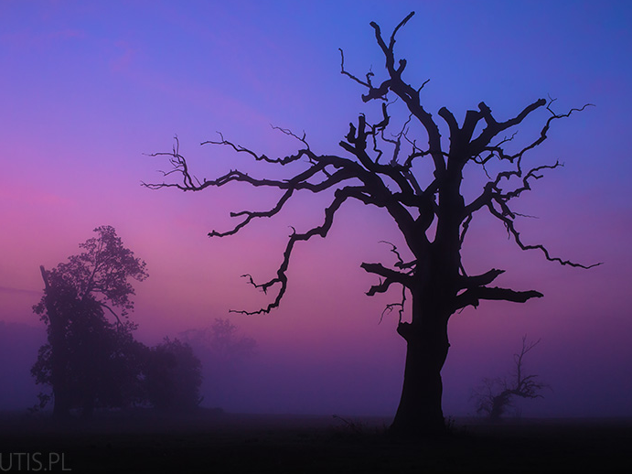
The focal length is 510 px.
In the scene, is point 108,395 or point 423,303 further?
point 108,395

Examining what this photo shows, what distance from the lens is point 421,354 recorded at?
15.8m

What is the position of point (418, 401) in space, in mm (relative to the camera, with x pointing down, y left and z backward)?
(4902, -3064, -15377)

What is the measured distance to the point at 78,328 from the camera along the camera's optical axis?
41.9 meters

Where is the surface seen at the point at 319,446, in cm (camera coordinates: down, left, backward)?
(511, -9, -1257)

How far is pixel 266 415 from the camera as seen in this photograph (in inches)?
2359

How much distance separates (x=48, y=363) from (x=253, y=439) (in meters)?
33.2

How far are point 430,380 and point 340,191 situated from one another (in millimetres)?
6574

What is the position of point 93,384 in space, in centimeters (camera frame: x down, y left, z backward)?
(1198, 1803, -4153)

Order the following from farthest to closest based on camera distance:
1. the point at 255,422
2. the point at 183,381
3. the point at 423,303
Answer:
the point at 183,381 → the point at 255,422 → the point at 423,303

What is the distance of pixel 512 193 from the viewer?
20.3 m

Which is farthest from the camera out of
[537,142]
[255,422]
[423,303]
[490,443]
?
[255,422]

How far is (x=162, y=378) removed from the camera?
161ft

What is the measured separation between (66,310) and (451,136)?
36.4 m

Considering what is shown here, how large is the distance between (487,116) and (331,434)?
1212 centimetres

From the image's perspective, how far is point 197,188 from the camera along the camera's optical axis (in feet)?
62.1

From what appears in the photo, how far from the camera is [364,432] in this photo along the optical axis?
1668 cm

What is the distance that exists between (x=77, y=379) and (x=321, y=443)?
3474 cm

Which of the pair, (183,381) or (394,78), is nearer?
(394,78)

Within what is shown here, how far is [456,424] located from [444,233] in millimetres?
15294

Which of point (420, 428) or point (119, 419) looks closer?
point (420, 428)

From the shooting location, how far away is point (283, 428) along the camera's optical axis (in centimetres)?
2294

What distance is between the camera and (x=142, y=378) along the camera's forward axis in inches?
1901
